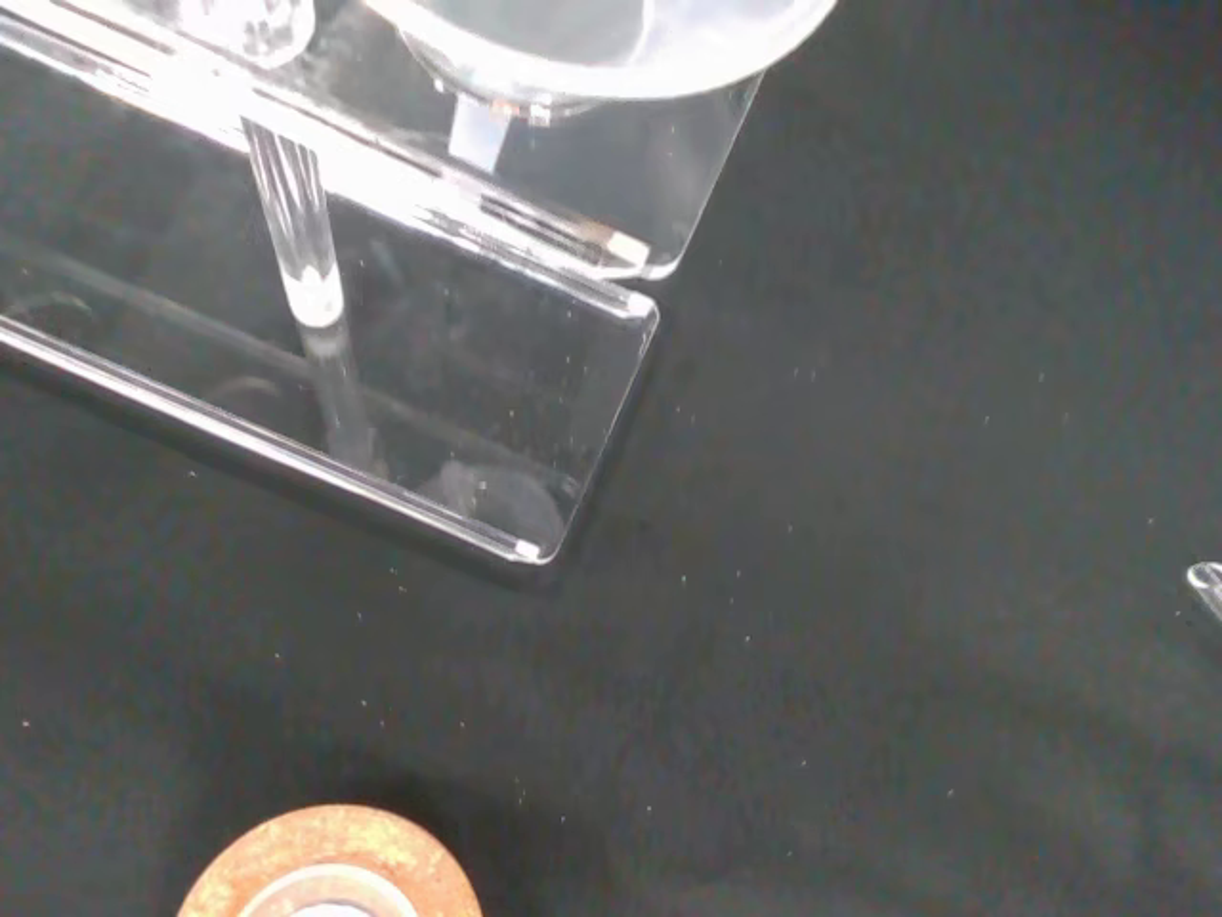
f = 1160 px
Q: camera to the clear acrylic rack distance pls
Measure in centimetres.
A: Along the camera's viewing axis, the clear acrylic rack is 37.9 cm out.
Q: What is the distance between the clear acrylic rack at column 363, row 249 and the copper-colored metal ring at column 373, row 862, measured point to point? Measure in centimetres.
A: The straight-line distance between the clear acrylic rack at column 363, row 249 and the copper-colored metal ring at column 373, row 862 is 19.0 cm.
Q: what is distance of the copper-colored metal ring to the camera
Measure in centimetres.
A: The distance between the camera and the copper-colored metal ring comes out to 29.6 cm.
